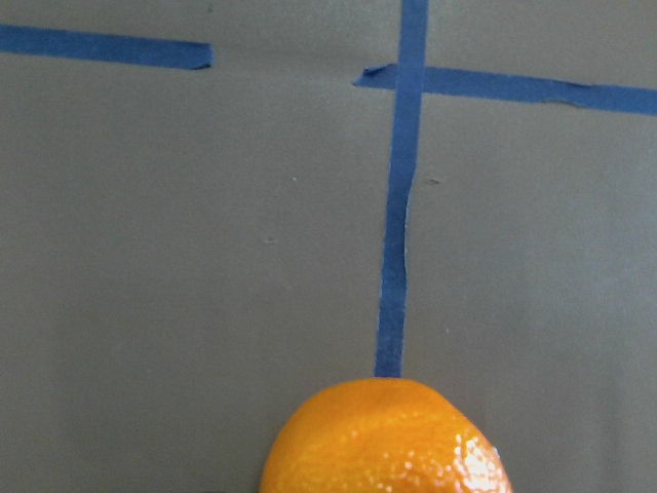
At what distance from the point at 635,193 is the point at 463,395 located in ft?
0.331

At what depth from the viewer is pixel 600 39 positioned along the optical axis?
0.182m

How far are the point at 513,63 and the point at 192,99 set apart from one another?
0.395ft

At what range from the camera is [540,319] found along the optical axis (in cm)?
17.6

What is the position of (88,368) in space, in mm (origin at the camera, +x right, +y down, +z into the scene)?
(-84, 43, 165)

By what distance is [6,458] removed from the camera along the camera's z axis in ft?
0.531

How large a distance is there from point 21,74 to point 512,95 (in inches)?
7.04

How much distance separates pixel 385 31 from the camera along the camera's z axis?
0.579 feet

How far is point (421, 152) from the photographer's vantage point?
0.576ft

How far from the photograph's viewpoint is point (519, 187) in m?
0.177

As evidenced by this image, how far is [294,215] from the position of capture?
172 mm

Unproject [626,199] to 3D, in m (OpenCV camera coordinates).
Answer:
(0.113, -0.017, 0.180)

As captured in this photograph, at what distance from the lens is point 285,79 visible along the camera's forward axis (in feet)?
0.569

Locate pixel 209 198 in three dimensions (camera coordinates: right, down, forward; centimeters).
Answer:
(-4.3, -1.7, 17.0)

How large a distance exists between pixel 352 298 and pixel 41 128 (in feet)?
0.412

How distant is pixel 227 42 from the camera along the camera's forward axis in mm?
173

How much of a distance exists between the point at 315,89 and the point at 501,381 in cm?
12.7

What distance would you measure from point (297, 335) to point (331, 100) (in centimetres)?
8.6
